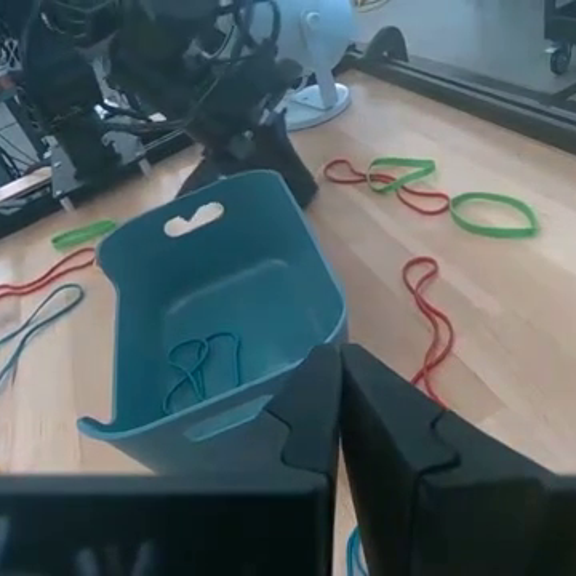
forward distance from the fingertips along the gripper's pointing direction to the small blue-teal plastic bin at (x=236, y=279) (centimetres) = 30
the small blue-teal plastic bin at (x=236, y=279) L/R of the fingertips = left
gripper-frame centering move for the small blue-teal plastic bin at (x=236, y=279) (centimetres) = left: 6, then down: 8
